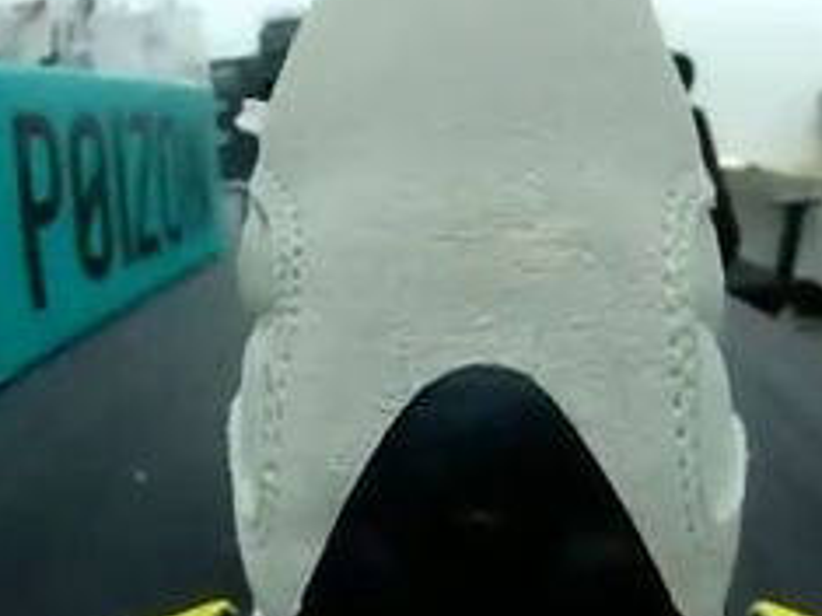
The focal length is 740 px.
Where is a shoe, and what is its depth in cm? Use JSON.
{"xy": [480, 187], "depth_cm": 6.9}
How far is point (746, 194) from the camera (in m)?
2.808
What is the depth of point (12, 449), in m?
0.231
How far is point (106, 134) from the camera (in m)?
0.408
